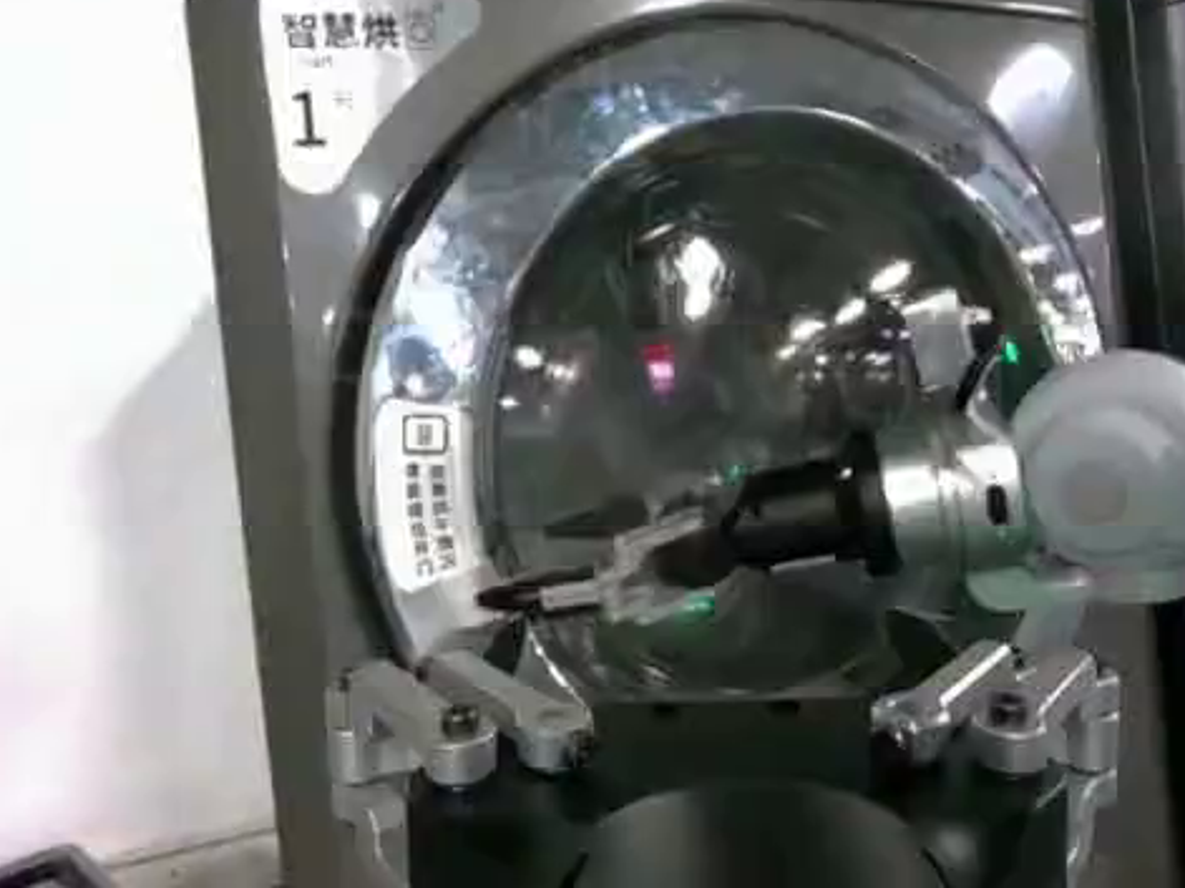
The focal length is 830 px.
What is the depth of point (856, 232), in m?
0.586
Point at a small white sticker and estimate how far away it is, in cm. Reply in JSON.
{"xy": [418, 433], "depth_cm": 46.2}
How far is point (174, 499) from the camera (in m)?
0.957
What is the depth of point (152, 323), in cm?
94.3
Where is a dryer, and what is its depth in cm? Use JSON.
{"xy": [605, 189], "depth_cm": 51.4}
